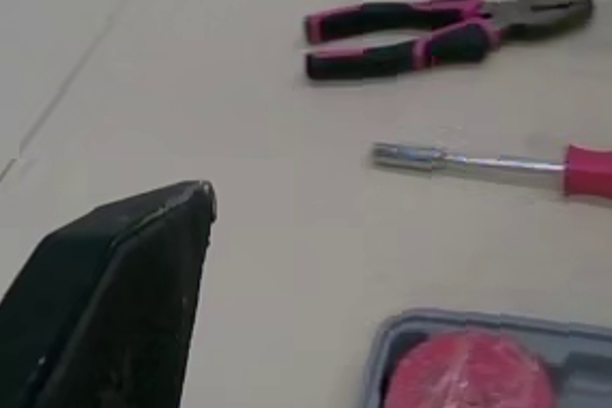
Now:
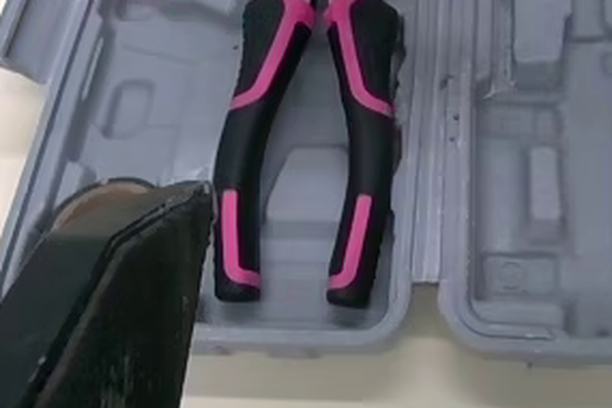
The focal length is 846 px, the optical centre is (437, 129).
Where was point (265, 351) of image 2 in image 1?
out of view
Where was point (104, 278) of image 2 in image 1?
on the gripper
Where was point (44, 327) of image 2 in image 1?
on the gripper
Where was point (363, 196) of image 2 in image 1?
out of view
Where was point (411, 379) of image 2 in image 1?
out of view
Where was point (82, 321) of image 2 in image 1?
on the gripper
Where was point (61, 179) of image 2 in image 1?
out of view
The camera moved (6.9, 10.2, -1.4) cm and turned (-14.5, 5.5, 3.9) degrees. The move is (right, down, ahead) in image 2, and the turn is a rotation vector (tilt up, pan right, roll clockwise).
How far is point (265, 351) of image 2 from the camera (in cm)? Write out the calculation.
Same point in image 1: out of view, so can't triangulate
Depth by eye ≈ 22.9 cm
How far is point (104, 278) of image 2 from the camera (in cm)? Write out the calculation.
Same point in image 1: it moves with the camera, so can't triangulate
Depth by eye ≈ 7.0 cm
